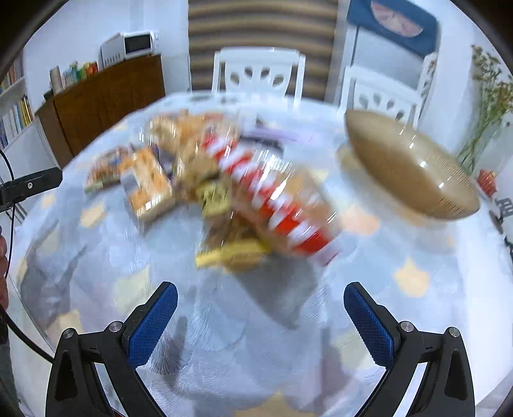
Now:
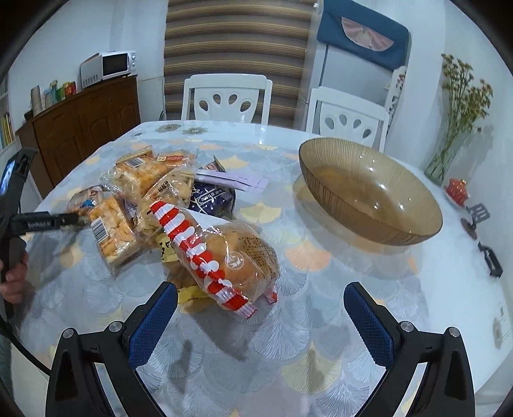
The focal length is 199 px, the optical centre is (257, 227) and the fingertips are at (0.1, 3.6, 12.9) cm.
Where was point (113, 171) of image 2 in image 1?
[148, 125]
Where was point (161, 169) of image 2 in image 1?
[201, 124]
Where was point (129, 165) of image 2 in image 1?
[166, 118]
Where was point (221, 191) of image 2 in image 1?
[269, 146]
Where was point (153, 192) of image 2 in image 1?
[196, 140]
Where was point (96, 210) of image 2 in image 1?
[127, 163]
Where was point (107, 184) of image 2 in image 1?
[141, 136]
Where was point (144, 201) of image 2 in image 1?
[185, 149]
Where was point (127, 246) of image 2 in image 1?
[161, 199]
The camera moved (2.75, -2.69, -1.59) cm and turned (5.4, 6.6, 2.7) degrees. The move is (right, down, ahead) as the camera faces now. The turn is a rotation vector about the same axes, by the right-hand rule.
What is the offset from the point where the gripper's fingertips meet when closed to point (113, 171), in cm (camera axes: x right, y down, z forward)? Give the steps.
Same point in image 1: (148, 125)
Lens distortion: too large to triangulate
Depth: about 18.9 cm
Right of the camera: about -17.8 cm
Down from the camera: about -7.0 cm
From the fingertips = (right, down, depth) - fingertips = (-17.8, -7.0, 18.9) - (0.1, 3.6, 12.9) = (-17.9, -10.6, 6.0) cm
If I closed now, would that point be between the fingertips? no
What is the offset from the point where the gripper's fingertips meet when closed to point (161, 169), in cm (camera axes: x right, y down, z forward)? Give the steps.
Same point in image 1: (201, 124)
Lens distortion: too large to triangulate
Depth: about 21.5 cm
Right of the camera: about -11.8 cm
Down from the camera: about -7.1 cm
From the fingertips = (right, down, depth) - fingertips = (-11.8, -7.1, 21.5) - (0.1, 3.6, 12.9) = (-11.9, -10.7, 8.6) cm
If I closed now, would that point be between the fingertips? no
